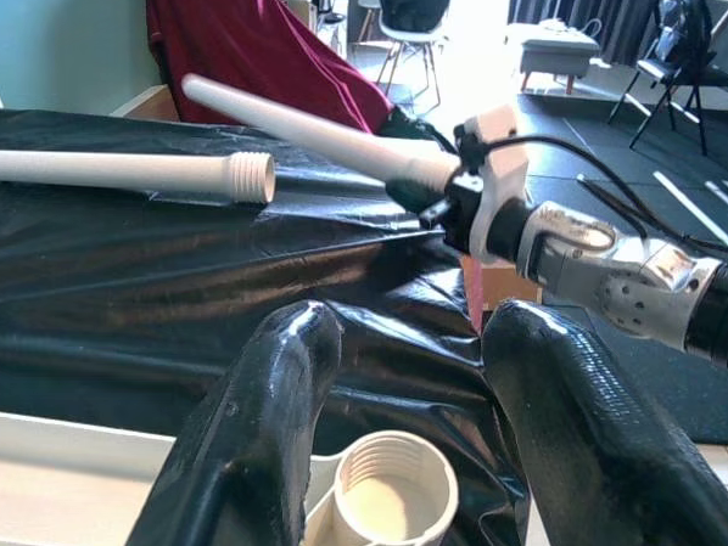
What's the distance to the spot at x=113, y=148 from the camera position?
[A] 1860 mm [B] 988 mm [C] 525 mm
[C] 525 mm
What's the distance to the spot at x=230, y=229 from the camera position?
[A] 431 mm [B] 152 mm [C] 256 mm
[A] 431 mm
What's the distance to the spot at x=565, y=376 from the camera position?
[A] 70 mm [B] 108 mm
[A] 70 mm
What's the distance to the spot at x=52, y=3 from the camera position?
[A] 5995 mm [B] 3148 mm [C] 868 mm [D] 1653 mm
[C] 868 mm
